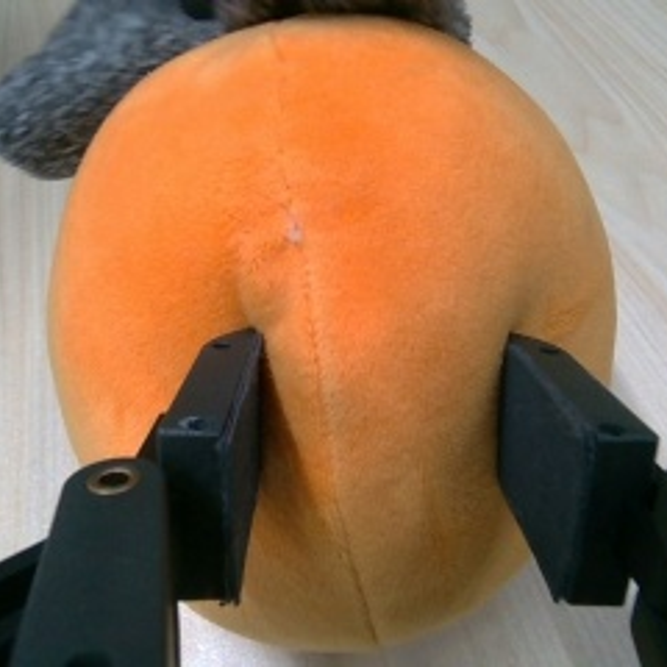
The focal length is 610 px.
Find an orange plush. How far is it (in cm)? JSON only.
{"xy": [329, 195], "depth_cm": 8.7}
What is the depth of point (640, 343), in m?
0.18
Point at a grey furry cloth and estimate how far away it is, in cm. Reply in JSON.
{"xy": [118, 37], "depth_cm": 15.3}
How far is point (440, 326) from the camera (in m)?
0.09
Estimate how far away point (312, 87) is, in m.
0.09
